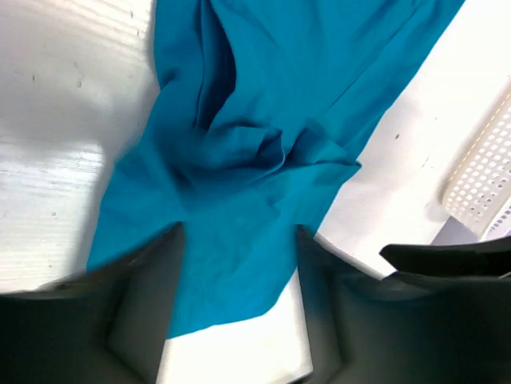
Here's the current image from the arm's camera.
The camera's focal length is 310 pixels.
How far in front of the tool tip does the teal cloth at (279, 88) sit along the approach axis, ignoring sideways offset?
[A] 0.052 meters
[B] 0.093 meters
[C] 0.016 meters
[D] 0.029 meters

B

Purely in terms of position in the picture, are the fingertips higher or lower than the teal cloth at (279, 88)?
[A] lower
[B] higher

A

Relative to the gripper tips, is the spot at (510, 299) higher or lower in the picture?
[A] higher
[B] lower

B

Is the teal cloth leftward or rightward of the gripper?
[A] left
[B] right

B

